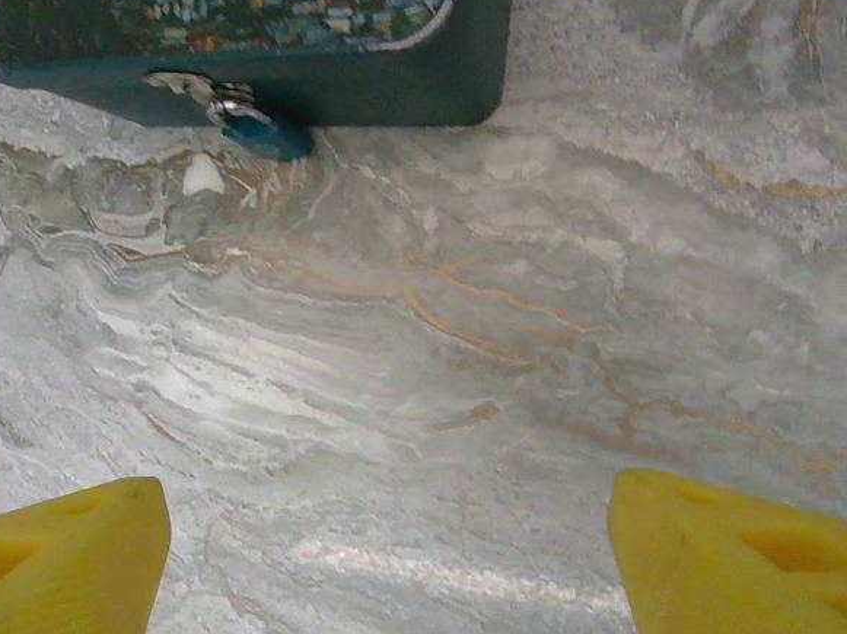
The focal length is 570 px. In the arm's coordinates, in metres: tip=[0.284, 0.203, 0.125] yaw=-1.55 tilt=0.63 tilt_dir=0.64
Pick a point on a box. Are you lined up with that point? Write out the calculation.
Box: pixel (352, 82)
Going straight down, the gripper lands at: (514, 406)
Gap right in the image ~ -0.031 m
Gap up in the image ~ 0.098 m
Image right, in the arm's axes = (cos(yaw), sin(yaw)) = (cos(-1.55), sin(-1.55)) = (0.021, -1.000)
Image up, in the arm's axes = (-sin(yaw), cos(yaw)) = (1.000, 0.021)
Move = gap right * image right + gap up * image up = -0.031 * (0.021, -1.000) + 0.098 * (1.000, 0.021) = (0.097, 0.033) m
Goal = tip + move = (0.284, 0.203) + (0.097, 0.033) = (0.381, 0.236) m
Length of the move = sqrt(0.097**2 + 0.033**2) = 0.102 m
Lined up (within 0.02 m)? 0.102 >= 0.02, so no
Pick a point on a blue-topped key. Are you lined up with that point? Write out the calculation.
Blue-topped key: pixel (267, 136)
Going straight down, the gripper lands at: (514, 406)
Gap right in the image ~ -0.078 m
Gap up in the image ~ 0.097 m
Image right, in the arm's axes = (cos(yaw), sin(yaw)) = (cos(-1.55), sin(-1.55)) = (0.021, -1.000)
Image up, in the arm's axes = (-sin(yaw), cos(yaw)) = (1.000, 0.021)
Move = gap right * image right + gap up * image up = -0.078 * (0.021, -1.000) + 0.097 * (1.000, 0.021) = (0.095, 0.080) m
Goal = tip + move = (0.284, 0.203) + (0.095, 0.080) = (0.379, 0.283) m
Length of the move = sqrt(0.095**2 + 0.080**2) = 0.124 m
Lined up (within 0.02 m)? 0.124 >= 0.02, so no
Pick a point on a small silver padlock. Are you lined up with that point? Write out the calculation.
Small silver padlock: pixel (191, 86)
Going straight down, the gripper lands at: (514, 406)
Gap right in the image ~ -0.082 m
Gap up in the image ~ 0.103 m
Image right, in the arm's axes = (cos(yaw), sin(yaw)) = (cos(-1.55), sin(-1.55)) = (0.021, -1.000)
Image up, in the arm's axes = (-sin(yaw), cos(yaw)) = (1.000, 0.021)
Move = gap right * image right + gap up * image up = -0.082 * (0.021, -1.000) + 0.103 * (1.000, 0.021) = (0.101, 0.084) m
Goal = tip + move = (0.284, 0.203) + (0.101, 0.084) = (0.385, 0.287) m
Length of the move = sqrt(0.101**2 + 0.084**2) = 0.131 m
Lined up (within 0.02 m)? 0.131 >= 0.02, so no
